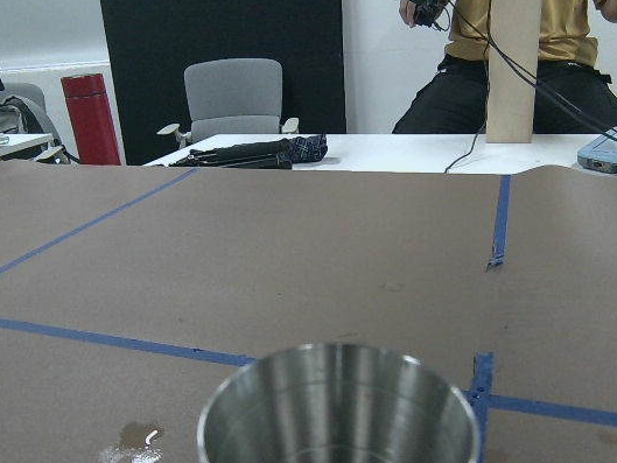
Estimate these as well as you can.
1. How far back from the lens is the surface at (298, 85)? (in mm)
The depth is 2451 mm.
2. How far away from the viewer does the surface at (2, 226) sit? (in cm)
58.4 cm or so.
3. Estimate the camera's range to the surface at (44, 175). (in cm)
Somewhere near 78.3 cm.
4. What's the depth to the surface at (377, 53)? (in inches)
95.6 in.
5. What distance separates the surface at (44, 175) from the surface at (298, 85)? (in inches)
Estimated: 70.6 in.
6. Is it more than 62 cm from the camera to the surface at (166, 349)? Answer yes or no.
No
